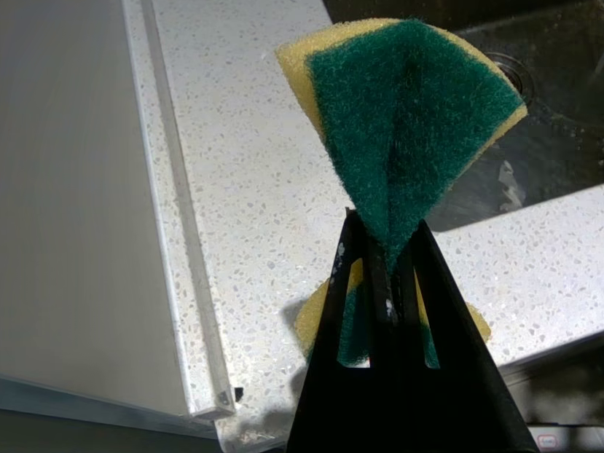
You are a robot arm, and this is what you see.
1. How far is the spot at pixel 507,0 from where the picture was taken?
654 mm.
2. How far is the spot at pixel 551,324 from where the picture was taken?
286 mm.
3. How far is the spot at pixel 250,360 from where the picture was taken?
288 mm.
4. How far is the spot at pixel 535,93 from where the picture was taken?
631 mm.
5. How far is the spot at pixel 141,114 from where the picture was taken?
308 mm.
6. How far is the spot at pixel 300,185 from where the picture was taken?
335 mm.
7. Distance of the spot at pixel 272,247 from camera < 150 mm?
No.
